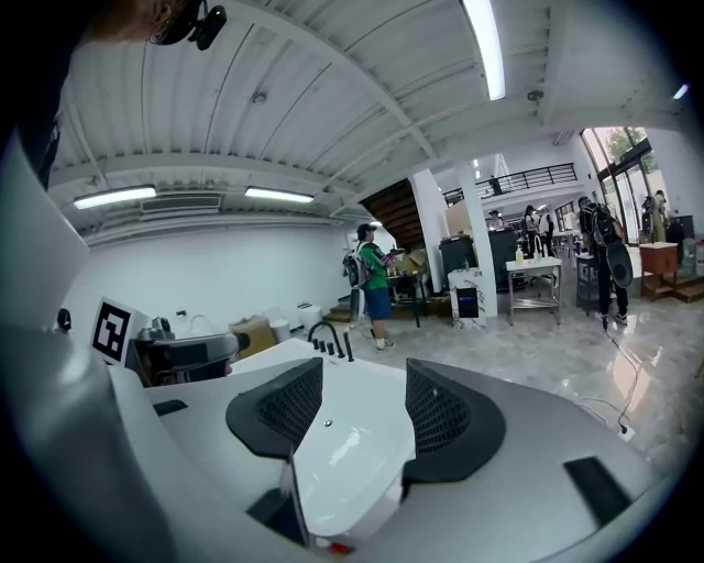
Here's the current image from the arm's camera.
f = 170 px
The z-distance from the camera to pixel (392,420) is 0.59 meters.
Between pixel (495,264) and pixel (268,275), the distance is 4.34 meters.
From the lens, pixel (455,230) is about 3.95 meters away.
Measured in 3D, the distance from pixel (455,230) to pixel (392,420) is 4.54 meters.
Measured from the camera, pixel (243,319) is 2.69 meters away.
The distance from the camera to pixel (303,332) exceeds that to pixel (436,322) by 0.90 meters.
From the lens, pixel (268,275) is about 3.35 meters away.
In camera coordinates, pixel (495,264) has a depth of 2.28 meters.
